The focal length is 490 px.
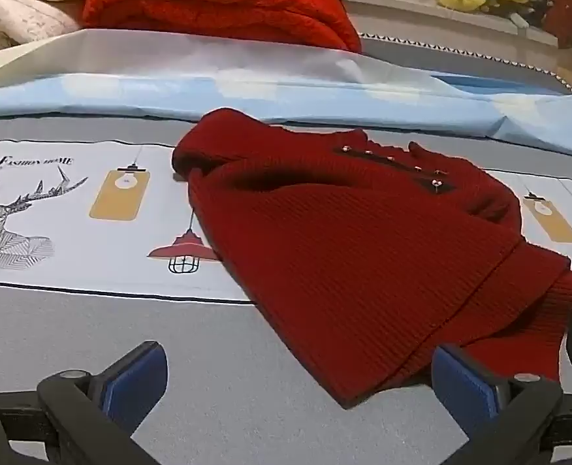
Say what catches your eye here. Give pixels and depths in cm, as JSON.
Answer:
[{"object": "light blue sheet", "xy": [251, 90], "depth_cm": 89.4}, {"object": "dark red knitted sweater", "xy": [349, 253], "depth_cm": 48.5}]

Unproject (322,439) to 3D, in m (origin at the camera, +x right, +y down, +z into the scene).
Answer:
(0.027, 0.162, 0.358)

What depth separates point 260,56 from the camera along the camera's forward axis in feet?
3.053

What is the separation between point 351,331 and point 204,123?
415mm

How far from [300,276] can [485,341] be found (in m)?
0.189

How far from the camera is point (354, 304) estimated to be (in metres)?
0.445

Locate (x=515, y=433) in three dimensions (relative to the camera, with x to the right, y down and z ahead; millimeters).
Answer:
(39, 35, 72)

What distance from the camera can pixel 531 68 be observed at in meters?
1.439

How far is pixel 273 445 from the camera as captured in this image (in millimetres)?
351

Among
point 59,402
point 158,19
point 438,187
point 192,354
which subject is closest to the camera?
point 59,402

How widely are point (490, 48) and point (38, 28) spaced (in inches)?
52.27

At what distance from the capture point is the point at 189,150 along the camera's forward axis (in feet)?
2.125

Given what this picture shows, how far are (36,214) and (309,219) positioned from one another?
1.108 ft

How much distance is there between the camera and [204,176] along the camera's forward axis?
63.8cm

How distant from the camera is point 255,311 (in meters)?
0.467

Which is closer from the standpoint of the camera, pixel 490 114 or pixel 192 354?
pixel 192 354

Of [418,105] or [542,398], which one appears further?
[418,105]

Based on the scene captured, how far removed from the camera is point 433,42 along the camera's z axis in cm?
142.2
